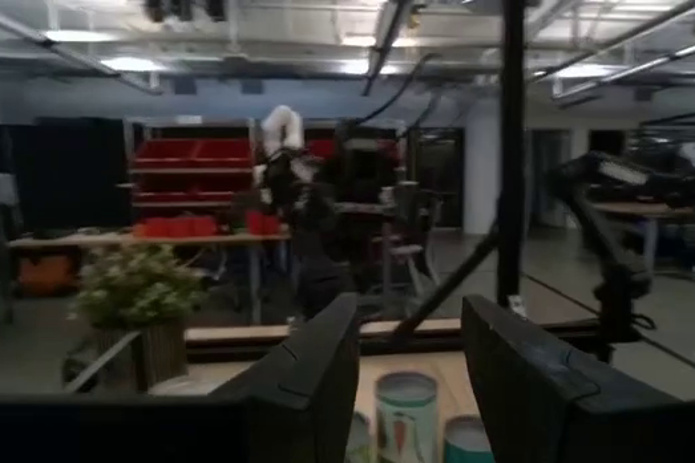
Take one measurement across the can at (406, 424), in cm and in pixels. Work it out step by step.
Real span ≈ 5.8 cm
Edges: (378, 424), (436, 424)
Apparent span = 436 - 378 = 58 px
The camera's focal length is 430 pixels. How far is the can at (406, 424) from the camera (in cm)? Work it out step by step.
Distance = focal length * real span / apparent span = 430 * 5.8 / 58 = 43.0 cm
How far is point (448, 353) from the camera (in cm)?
83.5
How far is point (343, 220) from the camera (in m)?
0.55
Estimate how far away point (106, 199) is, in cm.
393.0
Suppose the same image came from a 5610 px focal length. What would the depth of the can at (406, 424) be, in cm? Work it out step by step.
Distance = focal length * real span / apparent span = 5610 * 5.8 / 58 = 561.0 cm
